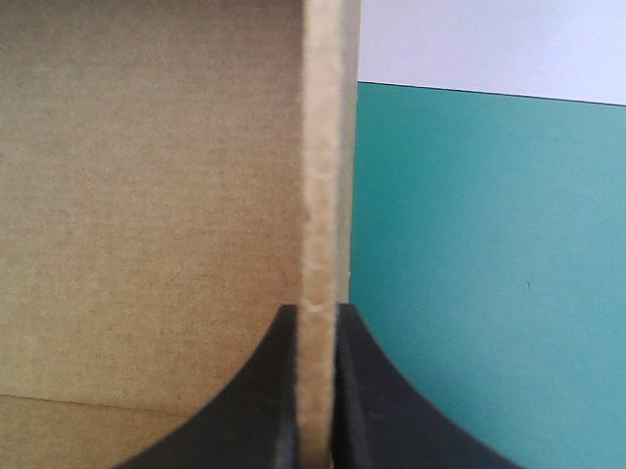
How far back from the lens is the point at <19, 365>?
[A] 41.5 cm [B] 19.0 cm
B
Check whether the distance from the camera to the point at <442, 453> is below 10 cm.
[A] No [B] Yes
B
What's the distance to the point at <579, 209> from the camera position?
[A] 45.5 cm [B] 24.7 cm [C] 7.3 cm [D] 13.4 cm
A
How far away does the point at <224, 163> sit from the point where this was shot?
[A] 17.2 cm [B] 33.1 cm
A
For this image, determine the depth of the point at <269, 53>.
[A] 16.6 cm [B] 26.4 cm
A
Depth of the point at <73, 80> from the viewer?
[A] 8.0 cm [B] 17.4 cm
B
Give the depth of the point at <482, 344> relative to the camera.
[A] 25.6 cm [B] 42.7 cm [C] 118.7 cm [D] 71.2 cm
B
